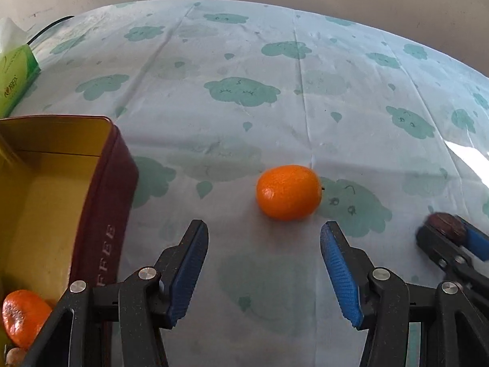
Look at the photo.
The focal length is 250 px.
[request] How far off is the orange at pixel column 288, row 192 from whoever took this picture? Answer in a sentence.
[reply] It's 142 millimetres away.
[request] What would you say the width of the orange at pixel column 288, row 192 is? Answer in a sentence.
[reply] I'd estimate 41 millimetres.
